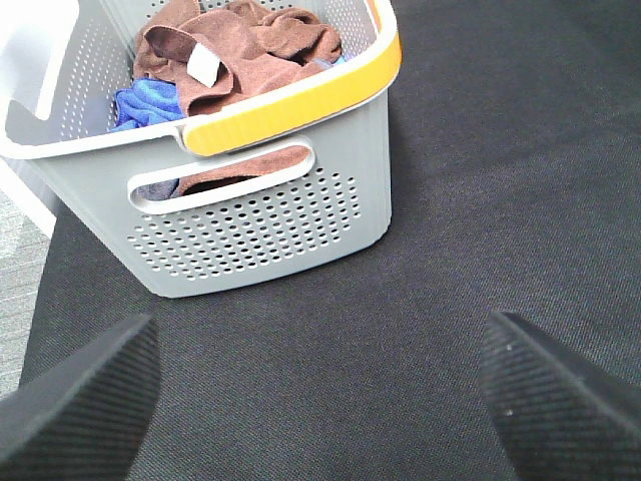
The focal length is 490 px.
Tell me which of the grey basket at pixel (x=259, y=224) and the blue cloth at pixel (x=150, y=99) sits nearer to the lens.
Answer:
The grey basket.
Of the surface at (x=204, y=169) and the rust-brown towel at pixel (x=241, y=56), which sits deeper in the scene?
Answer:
The rust-brown towel at pixel (x=241, y=56).
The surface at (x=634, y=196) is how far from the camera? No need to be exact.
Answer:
42 centimeters.
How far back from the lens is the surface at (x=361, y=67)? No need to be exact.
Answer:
29 centimeters.
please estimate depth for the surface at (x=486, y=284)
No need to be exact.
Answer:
39 centimeters.
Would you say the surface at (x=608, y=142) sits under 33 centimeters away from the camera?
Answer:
No.
